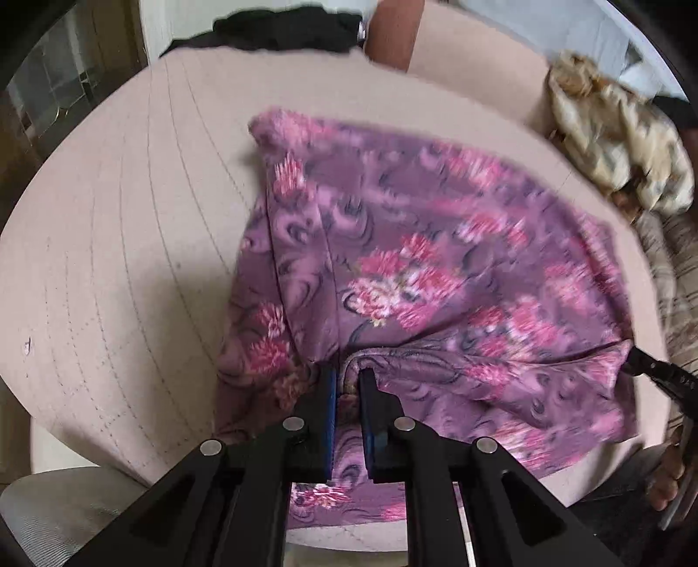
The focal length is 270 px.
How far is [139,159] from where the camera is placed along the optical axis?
19.0 cm

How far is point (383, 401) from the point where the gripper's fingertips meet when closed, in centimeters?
4.4

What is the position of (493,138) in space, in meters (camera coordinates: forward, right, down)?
(0.317, 0.233, -0.250)

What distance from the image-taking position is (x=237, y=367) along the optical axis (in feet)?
0.436

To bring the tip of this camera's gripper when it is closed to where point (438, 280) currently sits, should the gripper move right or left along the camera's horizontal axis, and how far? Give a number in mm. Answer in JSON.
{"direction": "right", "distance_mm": 61}

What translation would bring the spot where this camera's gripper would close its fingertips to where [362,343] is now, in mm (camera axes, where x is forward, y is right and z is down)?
(12, 10, -10)

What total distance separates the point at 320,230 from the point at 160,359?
13.1 centimetres

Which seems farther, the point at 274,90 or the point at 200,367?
the point at 274,90

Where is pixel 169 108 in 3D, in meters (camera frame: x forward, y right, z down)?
(0.230, -0.230, -0.249)

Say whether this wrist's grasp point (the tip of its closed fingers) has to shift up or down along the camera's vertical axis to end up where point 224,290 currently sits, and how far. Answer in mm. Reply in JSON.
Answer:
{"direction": "up", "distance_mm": 39}

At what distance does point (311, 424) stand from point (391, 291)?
98 mm

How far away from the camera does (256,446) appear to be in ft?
0.206

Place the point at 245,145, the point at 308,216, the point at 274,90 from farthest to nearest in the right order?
the point at 274,90 → the point at 245,145 → the point at 308,216

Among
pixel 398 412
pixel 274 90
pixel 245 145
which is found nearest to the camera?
pixel 398 412

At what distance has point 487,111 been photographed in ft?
1.243

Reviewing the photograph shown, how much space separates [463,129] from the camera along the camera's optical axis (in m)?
0.302

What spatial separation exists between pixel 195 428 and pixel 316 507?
84 mm

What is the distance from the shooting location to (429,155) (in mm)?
221

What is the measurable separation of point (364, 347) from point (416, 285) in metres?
0.051

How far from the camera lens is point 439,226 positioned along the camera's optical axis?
0.187m

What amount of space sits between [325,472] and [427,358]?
9.2 cm

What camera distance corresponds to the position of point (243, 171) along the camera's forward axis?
0.198m

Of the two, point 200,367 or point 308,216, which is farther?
point 308,216

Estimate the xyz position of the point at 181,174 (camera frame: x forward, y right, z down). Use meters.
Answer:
(0.188, -0.145, -0.110)

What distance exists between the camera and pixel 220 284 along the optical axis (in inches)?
6.21

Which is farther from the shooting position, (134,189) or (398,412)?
(134,189)

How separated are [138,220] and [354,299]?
186mm
